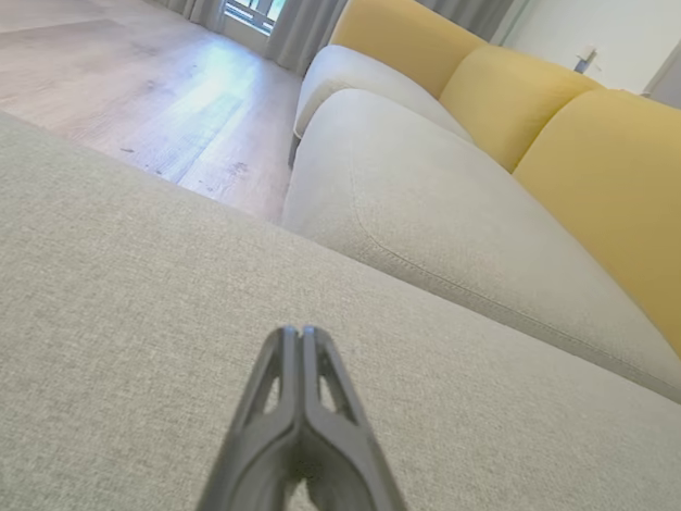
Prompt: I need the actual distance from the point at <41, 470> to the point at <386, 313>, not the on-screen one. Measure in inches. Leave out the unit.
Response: 9.4

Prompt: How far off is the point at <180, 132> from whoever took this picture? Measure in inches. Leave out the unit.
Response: 63.3

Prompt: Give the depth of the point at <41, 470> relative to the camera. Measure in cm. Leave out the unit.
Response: 15.3

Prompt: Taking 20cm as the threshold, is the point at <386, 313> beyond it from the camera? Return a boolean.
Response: True

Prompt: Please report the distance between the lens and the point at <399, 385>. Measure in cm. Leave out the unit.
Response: 28.1

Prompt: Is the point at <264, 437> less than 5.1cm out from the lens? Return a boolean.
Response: False

